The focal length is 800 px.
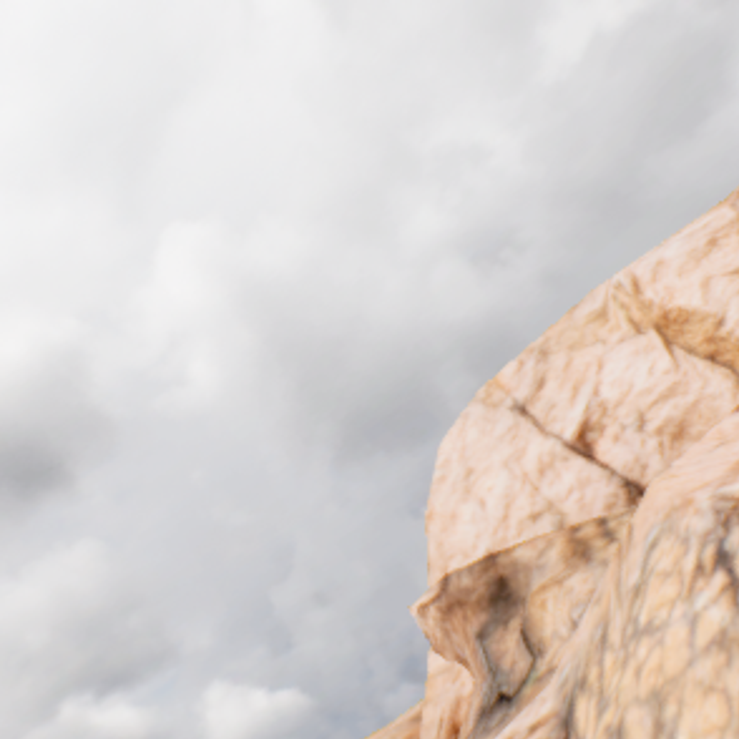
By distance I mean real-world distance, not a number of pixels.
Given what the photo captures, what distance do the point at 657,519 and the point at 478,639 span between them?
21.1 meters

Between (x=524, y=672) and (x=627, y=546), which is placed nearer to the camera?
(x=627, y=546)

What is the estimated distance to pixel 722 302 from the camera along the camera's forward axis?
3215 centimetres

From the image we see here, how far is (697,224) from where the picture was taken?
3371cm

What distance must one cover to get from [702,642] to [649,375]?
941 inches

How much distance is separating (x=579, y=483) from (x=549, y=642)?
8.49 m

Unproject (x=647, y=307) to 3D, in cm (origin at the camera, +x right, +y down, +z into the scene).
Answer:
(1102, -273, 3571)

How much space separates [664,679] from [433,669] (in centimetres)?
2753

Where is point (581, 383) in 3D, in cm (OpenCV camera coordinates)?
(944, 44, 4011)

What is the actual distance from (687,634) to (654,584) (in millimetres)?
1466

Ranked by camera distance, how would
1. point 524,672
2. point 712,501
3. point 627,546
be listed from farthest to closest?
1. point 524,672
2. point 627,546
3. point 712,501

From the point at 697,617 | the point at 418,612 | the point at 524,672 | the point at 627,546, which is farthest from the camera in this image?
the point at 418,612

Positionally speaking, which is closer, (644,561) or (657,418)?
(644,561)

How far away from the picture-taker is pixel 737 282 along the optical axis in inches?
1245

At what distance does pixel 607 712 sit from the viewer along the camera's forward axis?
15.6m

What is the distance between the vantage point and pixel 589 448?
38.1 m

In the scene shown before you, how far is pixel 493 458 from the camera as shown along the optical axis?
4234 cm

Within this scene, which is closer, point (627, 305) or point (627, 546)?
point (627, 546)

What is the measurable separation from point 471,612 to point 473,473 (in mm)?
8085

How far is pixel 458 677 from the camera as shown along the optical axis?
38.2 metres

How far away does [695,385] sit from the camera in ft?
112

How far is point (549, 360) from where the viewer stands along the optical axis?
42.8 meters

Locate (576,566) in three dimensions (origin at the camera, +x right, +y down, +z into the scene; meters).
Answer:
(7.11, 6.97, 31.68)
